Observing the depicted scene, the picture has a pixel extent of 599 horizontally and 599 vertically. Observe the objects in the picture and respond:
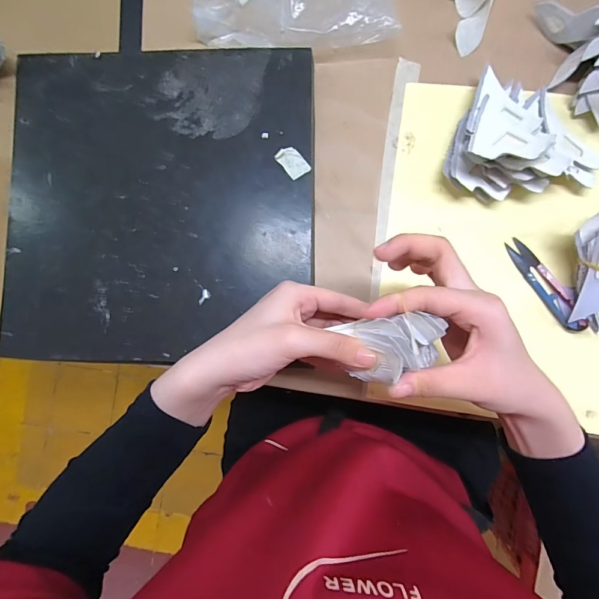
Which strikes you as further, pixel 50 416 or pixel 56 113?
pixel 50 416

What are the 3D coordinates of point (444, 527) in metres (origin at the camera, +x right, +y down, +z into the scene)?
(0.122, 0.192, 0.300)

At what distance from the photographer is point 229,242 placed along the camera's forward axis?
13.10 inches

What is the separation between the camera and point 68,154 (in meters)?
0.344

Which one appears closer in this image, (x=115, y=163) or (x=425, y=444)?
(x=115, y=163)

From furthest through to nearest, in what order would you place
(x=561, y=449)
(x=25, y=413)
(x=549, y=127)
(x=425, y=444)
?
(x=25, y=413) → (x=425, y=444) → (x=549, y=127) → (x=561, y=449)

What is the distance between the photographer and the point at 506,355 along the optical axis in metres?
0.221

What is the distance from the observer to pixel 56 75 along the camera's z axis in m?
0.353

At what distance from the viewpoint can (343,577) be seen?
21.0 cm

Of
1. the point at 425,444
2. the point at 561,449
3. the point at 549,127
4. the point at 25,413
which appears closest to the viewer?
the point at 561,449

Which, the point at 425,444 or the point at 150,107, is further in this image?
the point at 425,444

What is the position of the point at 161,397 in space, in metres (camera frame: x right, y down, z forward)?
(-0.097, 0.069, 0.252)

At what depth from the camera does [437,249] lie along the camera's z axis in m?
0.233

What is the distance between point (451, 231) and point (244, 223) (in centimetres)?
20.0

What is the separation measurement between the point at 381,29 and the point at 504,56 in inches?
4.91

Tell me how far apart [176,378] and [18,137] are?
11.95 inches

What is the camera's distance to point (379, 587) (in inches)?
8.19

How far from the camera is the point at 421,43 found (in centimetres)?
35.7

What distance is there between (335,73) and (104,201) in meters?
0.261

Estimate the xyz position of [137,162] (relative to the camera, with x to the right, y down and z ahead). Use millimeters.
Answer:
(-156, -131, 342)

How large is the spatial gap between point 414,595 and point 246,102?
0.405 meters

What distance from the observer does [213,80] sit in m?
0.346

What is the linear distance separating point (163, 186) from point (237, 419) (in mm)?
363
